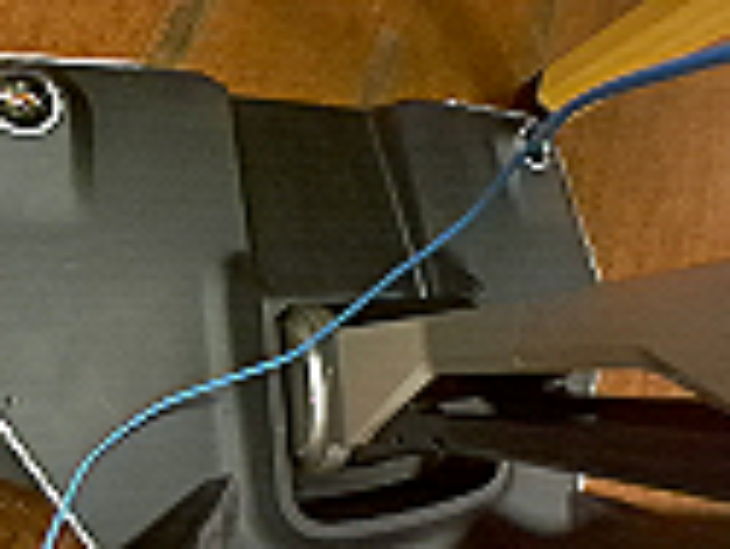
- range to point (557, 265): 61.8 cm
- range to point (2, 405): 33.3 cm
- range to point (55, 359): 35.5 cm
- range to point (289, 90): 83.8 cm
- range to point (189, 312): 40.1 cm
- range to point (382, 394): 31.1 cm
